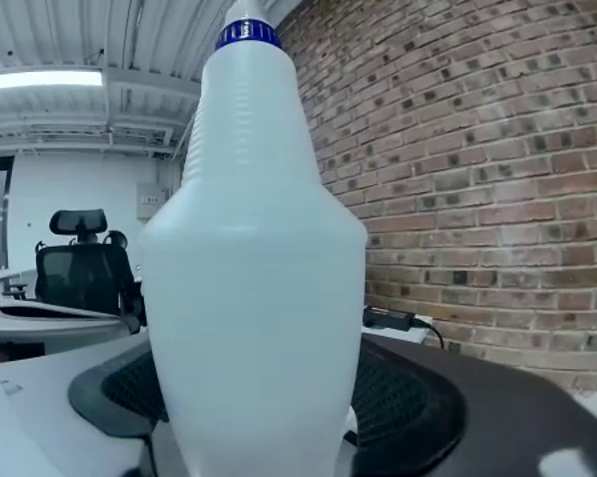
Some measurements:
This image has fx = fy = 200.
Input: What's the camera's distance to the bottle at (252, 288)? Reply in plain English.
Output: Around 0.038 m.
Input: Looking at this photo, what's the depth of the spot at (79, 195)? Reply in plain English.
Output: 1.948 m or so.
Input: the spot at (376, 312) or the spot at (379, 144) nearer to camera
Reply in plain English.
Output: the spot at (376, 312)
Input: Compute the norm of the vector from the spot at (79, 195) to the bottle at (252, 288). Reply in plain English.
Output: About 3.884 m apart.
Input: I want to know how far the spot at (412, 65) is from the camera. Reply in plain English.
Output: It's roughly 0.555 m from the lens.
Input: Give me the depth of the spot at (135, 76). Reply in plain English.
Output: I'd say 1.231 m.
